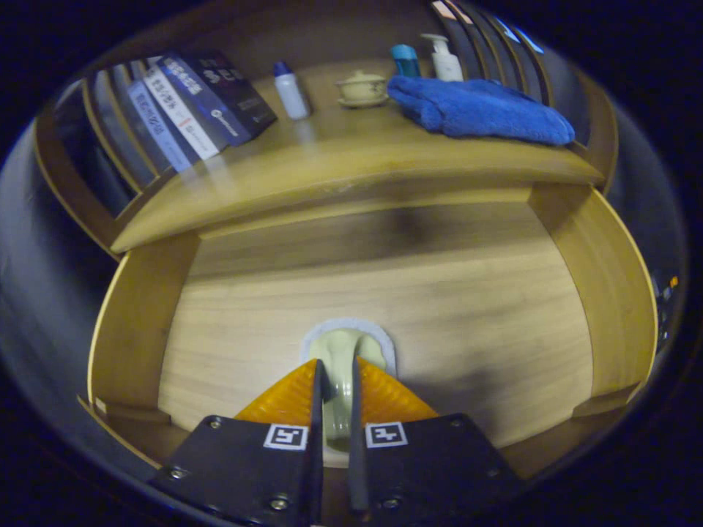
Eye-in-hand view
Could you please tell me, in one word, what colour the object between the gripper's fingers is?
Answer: Green
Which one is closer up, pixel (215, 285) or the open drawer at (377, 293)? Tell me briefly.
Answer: The open drawer at (377, 293), I think.
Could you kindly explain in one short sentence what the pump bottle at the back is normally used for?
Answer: It is normally used for dispensing a liquid such as soap or lotion.
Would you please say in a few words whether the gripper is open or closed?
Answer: Mostly closed
